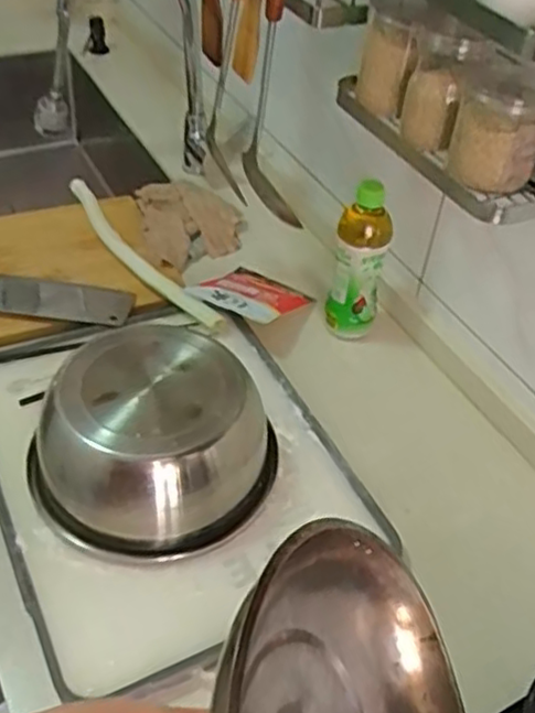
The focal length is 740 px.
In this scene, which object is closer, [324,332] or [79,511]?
[79,511]

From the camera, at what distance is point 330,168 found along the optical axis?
3.598 feet

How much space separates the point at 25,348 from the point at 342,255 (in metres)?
0.393

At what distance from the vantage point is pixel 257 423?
2.389ft

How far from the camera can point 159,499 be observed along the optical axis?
67.8 cm

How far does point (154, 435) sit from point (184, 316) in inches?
12.10

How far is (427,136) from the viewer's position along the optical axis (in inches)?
28.37

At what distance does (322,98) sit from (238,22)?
27.0cm

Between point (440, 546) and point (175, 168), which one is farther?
point (175, 168)

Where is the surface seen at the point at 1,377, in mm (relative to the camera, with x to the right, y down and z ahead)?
(-303, 24, 854)

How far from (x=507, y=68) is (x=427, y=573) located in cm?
58.3

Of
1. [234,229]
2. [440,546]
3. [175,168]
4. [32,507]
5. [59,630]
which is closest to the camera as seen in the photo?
[59,630]

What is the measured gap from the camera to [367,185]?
0.819m

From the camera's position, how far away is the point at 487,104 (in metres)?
0.643

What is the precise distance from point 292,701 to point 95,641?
0.329 metres

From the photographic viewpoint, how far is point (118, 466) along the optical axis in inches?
26.34

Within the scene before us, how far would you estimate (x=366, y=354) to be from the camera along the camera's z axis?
97.6cm

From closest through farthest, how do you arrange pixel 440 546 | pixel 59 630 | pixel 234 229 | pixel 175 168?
1. pixel 59 630
2. pixel 440 546
3. pixel 234 229
4. pixel 175 168

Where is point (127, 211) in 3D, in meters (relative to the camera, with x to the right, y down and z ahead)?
(-0.199, -0.207, 1.068)

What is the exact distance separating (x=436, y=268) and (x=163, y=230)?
1.269ft

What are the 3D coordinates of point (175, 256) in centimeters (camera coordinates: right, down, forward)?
(-12.8, -14.0, 104.6)

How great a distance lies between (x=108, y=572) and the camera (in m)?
0.684

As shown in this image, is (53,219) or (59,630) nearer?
(59,630)
